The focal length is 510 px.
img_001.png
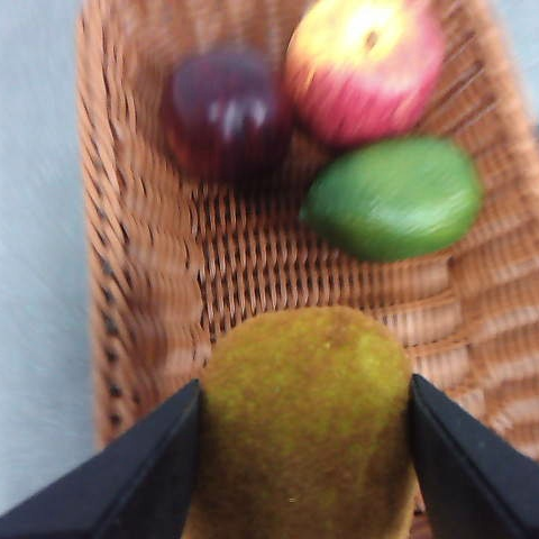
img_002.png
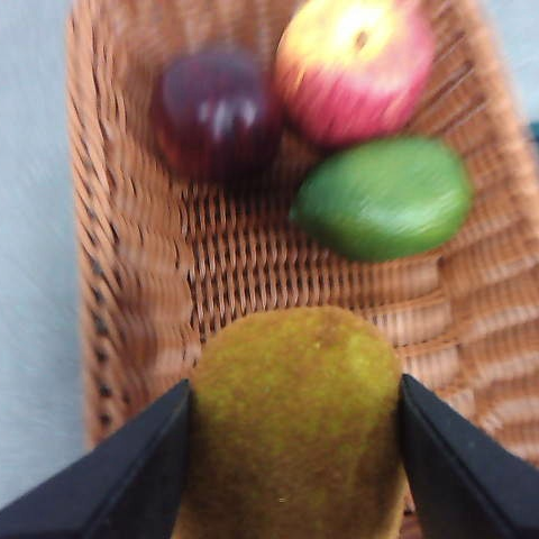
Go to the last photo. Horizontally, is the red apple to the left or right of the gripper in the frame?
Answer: right
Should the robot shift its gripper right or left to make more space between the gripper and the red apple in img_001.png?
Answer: left
